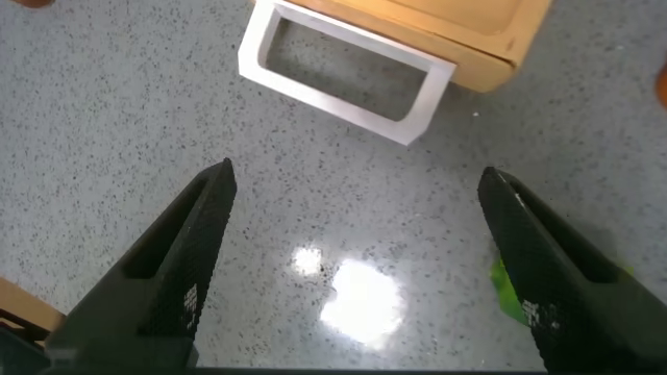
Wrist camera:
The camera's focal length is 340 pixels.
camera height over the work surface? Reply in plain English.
It's 0.274 metres up.
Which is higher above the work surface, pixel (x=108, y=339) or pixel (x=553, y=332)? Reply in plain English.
It's pixel (x=108, y=339).
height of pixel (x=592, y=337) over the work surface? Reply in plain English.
It's 0.201 metres up.
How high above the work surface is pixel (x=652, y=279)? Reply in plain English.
It's 0.000 metres up.
